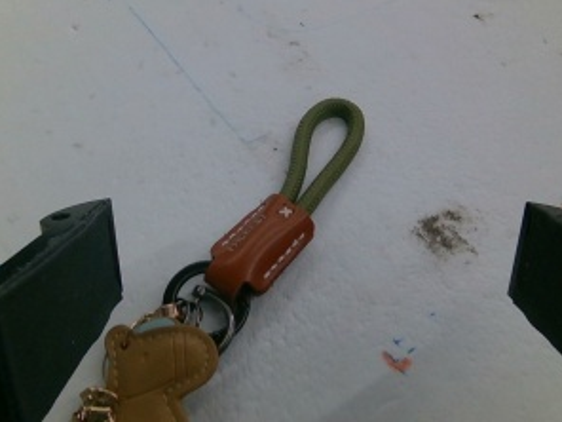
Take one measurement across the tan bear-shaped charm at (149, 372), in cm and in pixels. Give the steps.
Physical span ≈ 2.9 cm
Edge pixels: (109, 372), (213, 372)
Span in the image = 213 - 109 = 104 px
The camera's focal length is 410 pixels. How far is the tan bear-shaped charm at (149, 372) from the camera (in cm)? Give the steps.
Distance = focal length · physical span / span in the image = 410 · 2.9 / 104 = 11.4 cm
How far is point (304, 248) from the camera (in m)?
0.156
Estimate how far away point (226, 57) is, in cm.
21.9
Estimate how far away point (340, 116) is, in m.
0.195
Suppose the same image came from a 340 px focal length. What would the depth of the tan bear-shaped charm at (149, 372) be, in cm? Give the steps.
Distance = focal length · physical span / span in the image = 340 · 2.9 / 104 = 9.5 cm
